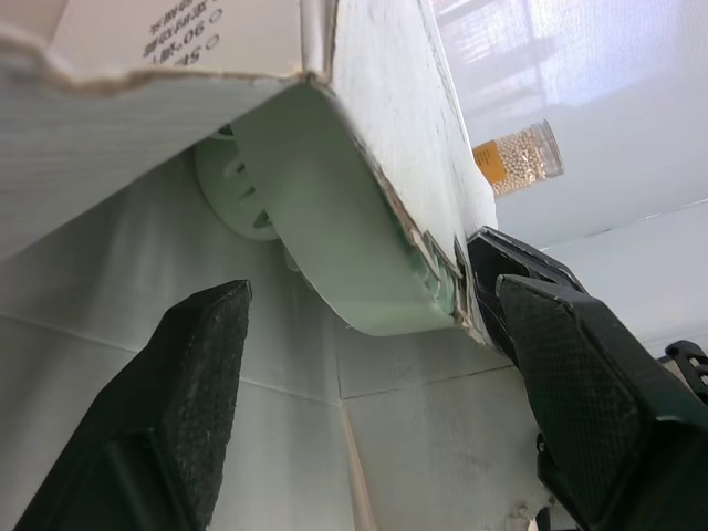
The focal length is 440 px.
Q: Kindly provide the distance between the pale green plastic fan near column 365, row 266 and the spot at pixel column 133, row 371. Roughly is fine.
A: 4 cm
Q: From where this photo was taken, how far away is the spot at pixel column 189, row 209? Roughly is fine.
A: 15 cm
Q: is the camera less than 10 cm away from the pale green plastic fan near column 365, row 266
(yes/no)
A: Yes
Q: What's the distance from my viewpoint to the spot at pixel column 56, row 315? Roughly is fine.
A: 10 cm
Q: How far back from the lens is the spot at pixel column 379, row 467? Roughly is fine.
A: 18 cm
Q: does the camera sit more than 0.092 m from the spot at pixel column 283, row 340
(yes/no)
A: Yes
